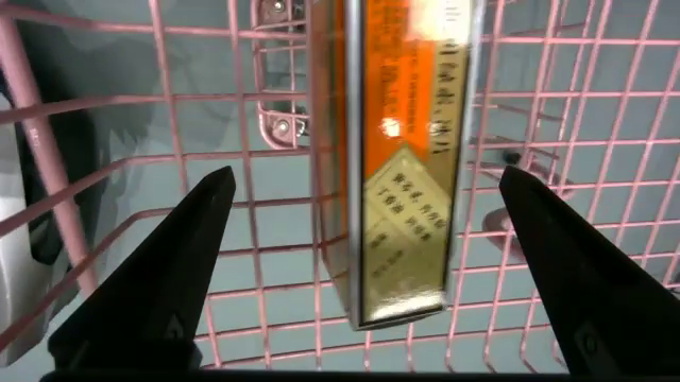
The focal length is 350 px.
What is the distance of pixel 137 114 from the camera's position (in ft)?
2.229

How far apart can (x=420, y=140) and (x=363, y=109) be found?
18 millimetres

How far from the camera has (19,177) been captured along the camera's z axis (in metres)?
0.508

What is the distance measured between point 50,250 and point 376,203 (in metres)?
0.707

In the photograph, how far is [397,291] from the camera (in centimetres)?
11.0

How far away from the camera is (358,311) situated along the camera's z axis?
111 mm

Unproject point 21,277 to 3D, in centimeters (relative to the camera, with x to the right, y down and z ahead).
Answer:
(-49.9, 13.2, 55.2)

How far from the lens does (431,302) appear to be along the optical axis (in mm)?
115

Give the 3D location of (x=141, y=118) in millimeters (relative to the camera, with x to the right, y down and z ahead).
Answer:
(-386, -147, 683)

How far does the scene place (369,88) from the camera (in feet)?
0.291

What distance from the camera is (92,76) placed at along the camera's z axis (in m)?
0.646

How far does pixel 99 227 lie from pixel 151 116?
0.283m

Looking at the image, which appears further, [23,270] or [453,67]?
[23,270]

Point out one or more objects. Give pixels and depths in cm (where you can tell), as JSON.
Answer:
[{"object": "pink cart", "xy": [159, 101]}, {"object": "orange box", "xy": [398, 159], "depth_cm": 9.5}]

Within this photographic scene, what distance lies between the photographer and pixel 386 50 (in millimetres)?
86

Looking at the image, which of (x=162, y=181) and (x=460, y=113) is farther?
(x=162, y=181)
